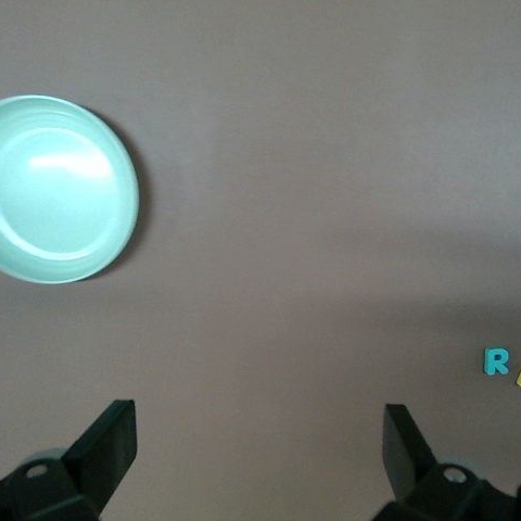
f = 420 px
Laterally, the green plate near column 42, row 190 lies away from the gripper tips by 26 centimeters to the left.
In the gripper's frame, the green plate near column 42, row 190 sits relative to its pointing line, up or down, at 12 centimeters up.
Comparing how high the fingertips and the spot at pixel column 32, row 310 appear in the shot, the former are lower.
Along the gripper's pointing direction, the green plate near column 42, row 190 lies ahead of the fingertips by 32 centimeters.
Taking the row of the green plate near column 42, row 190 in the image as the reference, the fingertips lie below it.
